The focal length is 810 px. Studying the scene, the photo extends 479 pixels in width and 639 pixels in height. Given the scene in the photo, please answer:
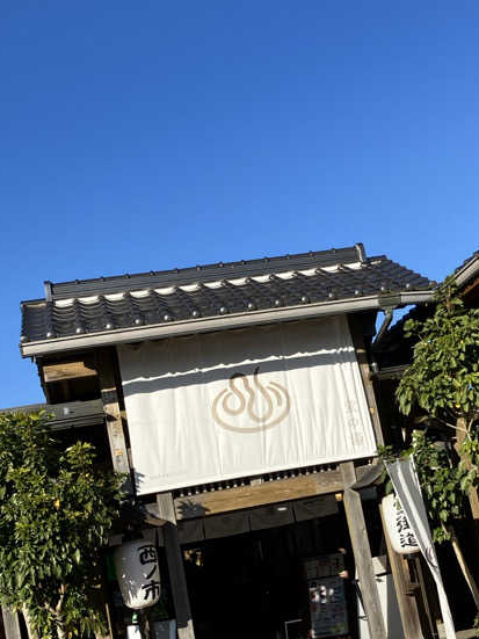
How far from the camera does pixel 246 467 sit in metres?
8.34

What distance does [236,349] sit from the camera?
870cm

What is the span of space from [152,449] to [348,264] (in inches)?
156

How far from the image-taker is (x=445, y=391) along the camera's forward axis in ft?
24.9

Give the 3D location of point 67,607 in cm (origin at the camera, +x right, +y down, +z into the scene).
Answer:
(-157, 262, 724)

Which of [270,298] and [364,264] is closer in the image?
[270,298]

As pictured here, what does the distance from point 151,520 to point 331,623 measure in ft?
14.1

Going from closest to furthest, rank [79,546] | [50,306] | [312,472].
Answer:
1. [79,546]
2. [312,472]
3. [50,306]

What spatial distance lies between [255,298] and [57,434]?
277cm

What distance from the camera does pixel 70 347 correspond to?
798 cm

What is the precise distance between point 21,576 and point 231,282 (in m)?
4.79

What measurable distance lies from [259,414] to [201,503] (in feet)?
3.67

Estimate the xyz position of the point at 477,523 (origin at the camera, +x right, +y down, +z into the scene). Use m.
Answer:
(2.78, 2.38, 9.12)

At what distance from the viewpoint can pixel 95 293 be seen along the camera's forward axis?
37.2 feet

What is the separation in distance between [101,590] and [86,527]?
974mm

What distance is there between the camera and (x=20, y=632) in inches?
327

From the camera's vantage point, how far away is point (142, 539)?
25.5 feet

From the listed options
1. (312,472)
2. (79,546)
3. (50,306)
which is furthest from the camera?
(50,306)

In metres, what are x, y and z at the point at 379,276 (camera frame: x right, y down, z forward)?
(1.64, -0.49, 9.43)

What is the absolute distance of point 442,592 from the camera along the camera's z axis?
7.36 metres

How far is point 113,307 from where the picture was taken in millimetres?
9637

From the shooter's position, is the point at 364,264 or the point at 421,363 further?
the point at 364,264

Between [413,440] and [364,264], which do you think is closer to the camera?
[413,440]
